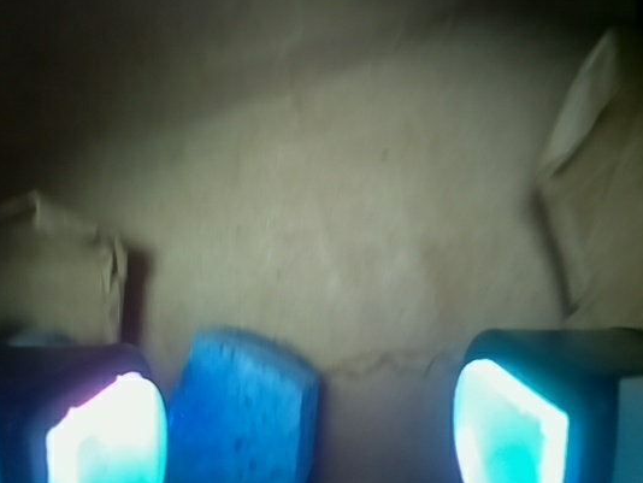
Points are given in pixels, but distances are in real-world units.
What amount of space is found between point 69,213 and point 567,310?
0.132 meters

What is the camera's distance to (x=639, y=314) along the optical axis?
0.087m

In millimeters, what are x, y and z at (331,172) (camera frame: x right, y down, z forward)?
(3, -18, 107)

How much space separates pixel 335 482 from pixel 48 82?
0.126 m

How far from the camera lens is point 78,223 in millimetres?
101

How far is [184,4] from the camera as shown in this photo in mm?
96

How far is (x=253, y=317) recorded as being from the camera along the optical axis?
0.336ft

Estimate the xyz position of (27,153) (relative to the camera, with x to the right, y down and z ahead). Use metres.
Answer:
(-0.085, -0.025, 0.104)

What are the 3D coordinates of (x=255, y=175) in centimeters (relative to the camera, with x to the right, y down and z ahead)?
(-1.8, -1.8, 10.9)

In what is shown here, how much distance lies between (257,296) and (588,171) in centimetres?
8.5

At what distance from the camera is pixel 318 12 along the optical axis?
102 millimetres

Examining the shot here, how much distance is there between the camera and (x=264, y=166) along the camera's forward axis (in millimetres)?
109

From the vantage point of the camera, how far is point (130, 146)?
109 mm

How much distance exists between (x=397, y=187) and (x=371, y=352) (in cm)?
4.2

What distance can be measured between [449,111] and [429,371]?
66mm

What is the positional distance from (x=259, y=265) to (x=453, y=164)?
0.057 m

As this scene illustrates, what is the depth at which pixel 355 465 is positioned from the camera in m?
0.093

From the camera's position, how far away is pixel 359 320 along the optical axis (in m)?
0.099
